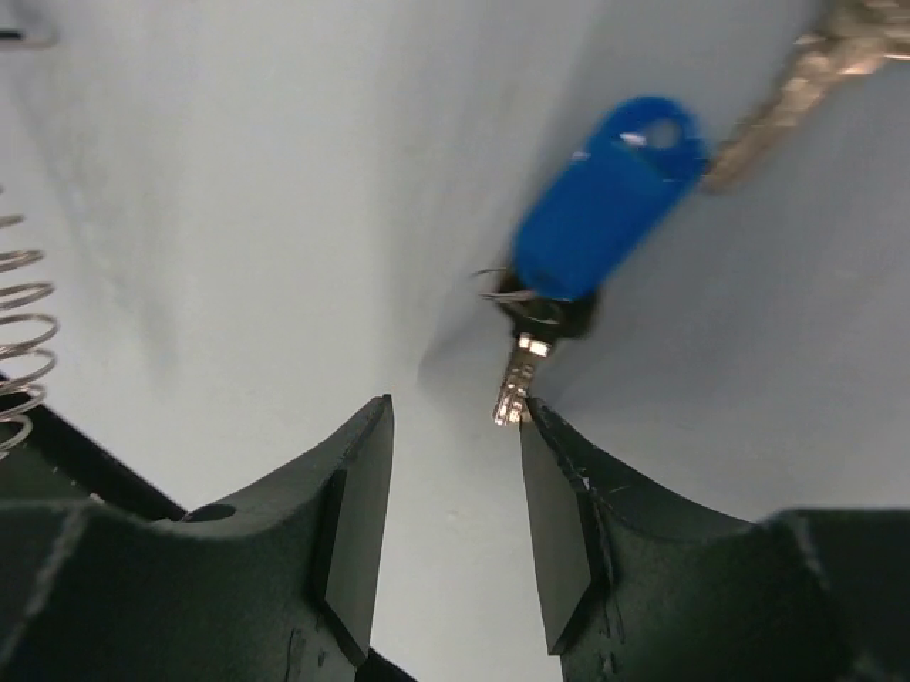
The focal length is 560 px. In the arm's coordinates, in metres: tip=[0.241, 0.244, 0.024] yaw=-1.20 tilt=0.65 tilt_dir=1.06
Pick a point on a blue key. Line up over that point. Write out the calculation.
Blue key: at (643, 159)
Where the gripper would land: (473, 390)
Gap right in the image ≈ 0.041 m
Gap up in the image ≈ 0.064 m
Image right, in the arm's axes = (cos(yaw), sin(yaw)) = (cos(-1.20), sin(-1.20)) = (0.362, -0.932)
Image up, in the arm's axes = (-sin(yaw), cos(yaw)) = (0.932, 0.362)
Move = gap right × image right + gap up × image up = 0.041 × (0.362, -0.932) + 0.064 × (0.932, 0.362) = (0.074, -0.015) m
Goal = tip + move = (0.241, 0.244) + (0.074, -0.015) = (0.315, 0.229) m
Length of the move = √(0.074² + (-0.015)²) = 0.076 m
Lined up already (within 0.02 m)? 0.076 ≥ 0.02, so no
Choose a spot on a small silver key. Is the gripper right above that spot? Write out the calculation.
Small silver key: at (860, 34)
Where the gripper would land: (473, 390)
Gap right in the image ≈ 0.074 m
Gap up in the image ≈ 0.085 m
Image right, in the arm's axes = (cos(yaw), sin(yaw)) = (cos(-1.20), sin(-1.20)) = (0.362, -0.932)
Image up, in the arm's axes = (-sin(yaw), cos(yaw)) = (0.932, 0.362)
Move = gap right × image right + gap up × image up = 0.074 × (0.362, -0.932) + 0.085 × (0.932, 0.362) = (0.106, -0.038) m
Goal = tip + move = (0.241, 0.244) + (0.106, -0.038) = (0.347, 0.206) m
Length of the move = √(0.106² + (-0.038)²) = 0.113 m
Lined up (within 0.02 m)? 0.113 ≥ 0.02, so no
